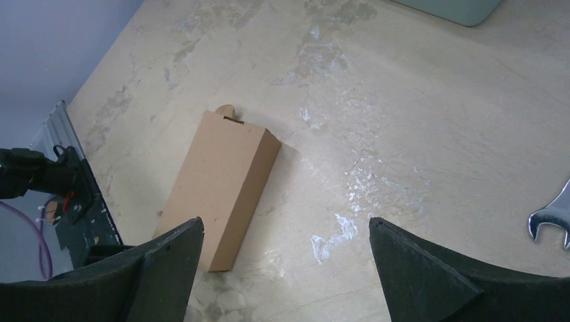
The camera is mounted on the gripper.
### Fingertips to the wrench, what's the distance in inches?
Approximately 9.5 inches

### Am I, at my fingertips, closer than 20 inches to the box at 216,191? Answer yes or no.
Yes

